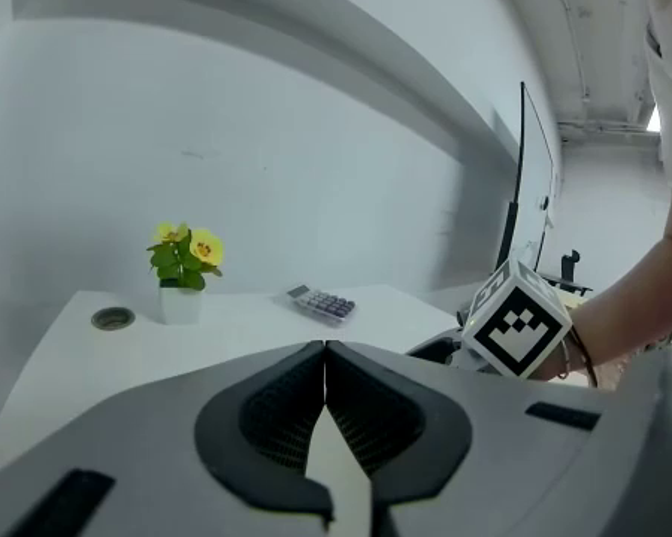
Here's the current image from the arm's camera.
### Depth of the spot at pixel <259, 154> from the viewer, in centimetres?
Approx. 48.3 cm.

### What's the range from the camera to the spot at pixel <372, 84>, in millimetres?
Approx. 577 mm.

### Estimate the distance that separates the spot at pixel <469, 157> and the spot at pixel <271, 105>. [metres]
Approx. 1.080 m.

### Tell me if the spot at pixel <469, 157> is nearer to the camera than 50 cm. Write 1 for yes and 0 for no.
0

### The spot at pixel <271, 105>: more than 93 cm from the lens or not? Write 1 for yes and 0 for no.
0

